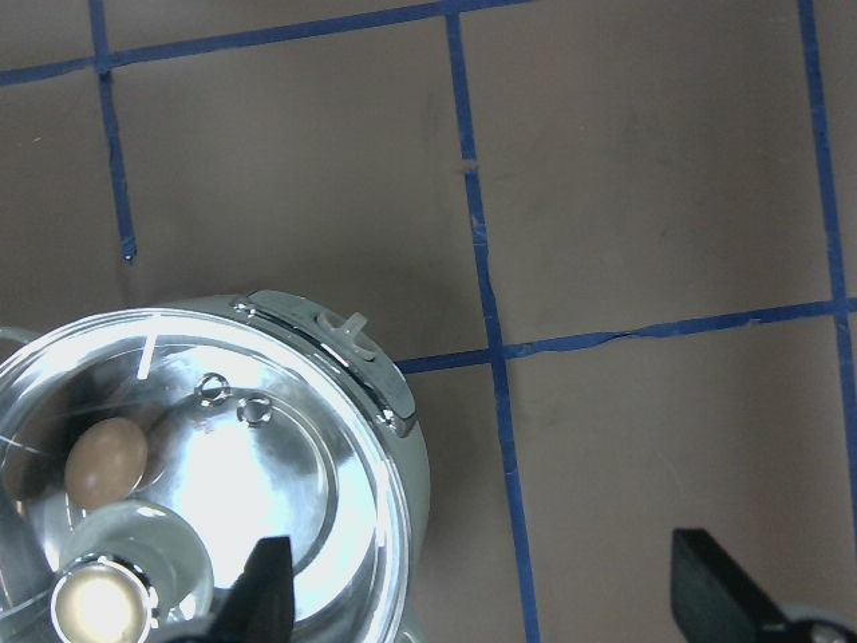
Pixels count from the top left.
Ignoring left-right and up-down, how far ahead of the fingers along the gripper's axis is the lid? [inches] Just the number.
9.1

need to line the fingers up with the lid, which way, left or right?
left

teleop check: sideways distance from claw to the egg at 105,465? [inches]
left by 8.0

